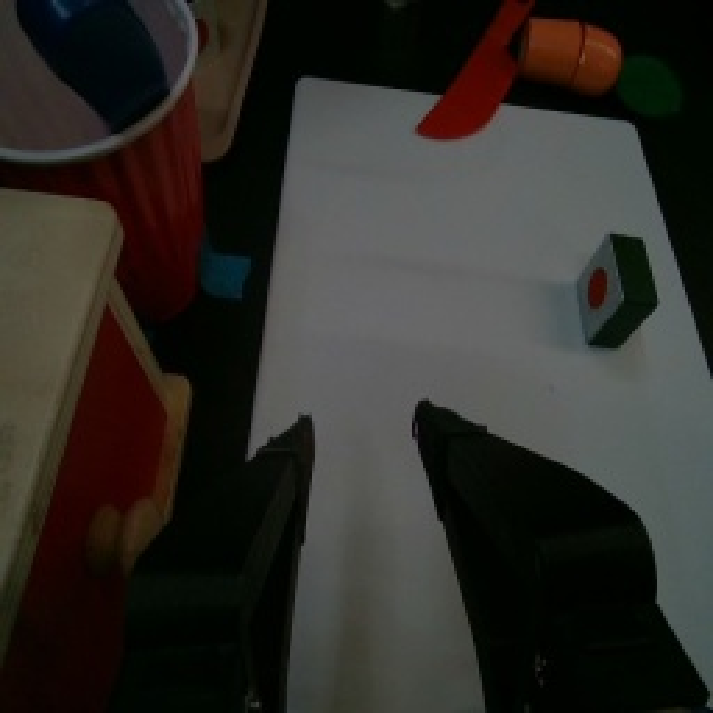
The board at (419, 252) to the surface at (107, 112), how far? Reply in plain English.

Looks like 17.3 cm.

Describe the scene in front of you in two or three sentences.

Your two black gripper fingers are open over a white board on a dark surface, in dim light. A small block sits on the right of the board, and a red toy knife and an orange rounded object lie by its far edge. To the left are a red container with a dark blue item inside and a wooden box with a red front and a round knob.

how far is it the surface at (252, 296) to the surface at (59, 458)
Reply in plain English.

About 14.1 cm, straight-line.

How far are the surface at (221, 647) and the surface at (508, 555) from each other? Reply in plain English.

Around 5.4 cm.

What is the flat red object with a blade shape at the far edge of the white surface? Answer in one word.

Knife

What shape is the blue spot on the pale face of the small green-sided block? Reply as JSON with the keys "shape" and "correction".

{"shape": "round", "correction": "The spot is red, not blue."}

